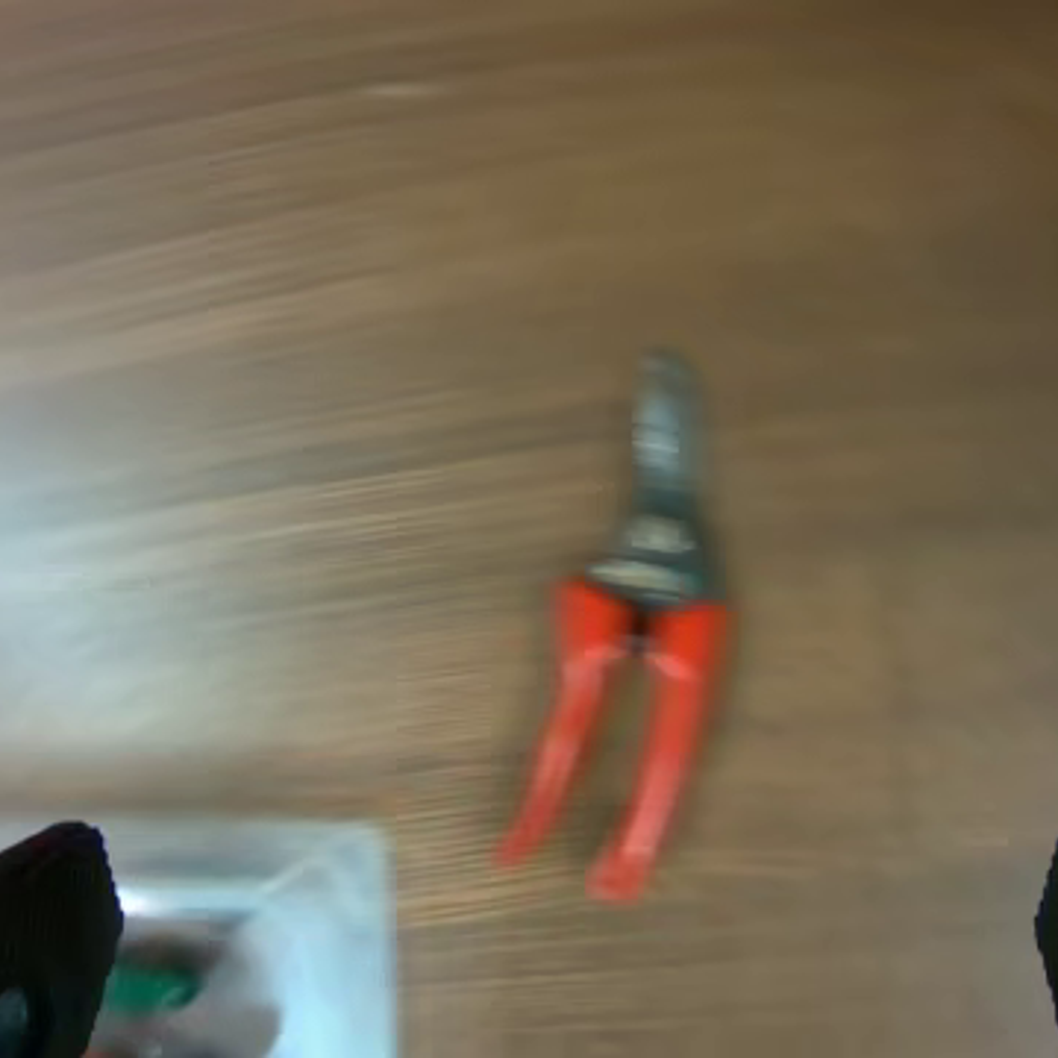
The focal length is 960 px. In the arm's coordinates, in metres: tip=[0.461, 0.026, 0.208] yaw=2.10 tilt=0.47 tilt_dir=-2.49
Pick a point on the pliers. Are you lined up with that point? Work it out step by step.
Pliers: at (639, 606)
Going straight down, the gripper lands at: (619, 658)
Offset right in the image ≈ 0.006 m
Offset up in the image ≈ 0.016 m
Image right, in the arm's axes = (cos(yaw), sin(yaw)) = (cos(2.10), sin(2.10)) = (-0.505, 0.863)
Image up, in the arm's axes = (-sin(yaw), cos(yaw)) = (-0.863, -0.505)
Move = offset right × image right + offset up × image up = 0.006 × (-0.505, 0.863) + 0.016 × (-0.863, -0.505) = (-0.017, -0.003) m
Goal = tip + move = (0.461, 0.026) + (-0.017, -0.003) = (0.444, 0.023) m
Length of the move = √((-0.017)² + (-0.003)²) = 0.017 m
Lined up (within 0.02 m)? 0.017 < 0.02, so yes
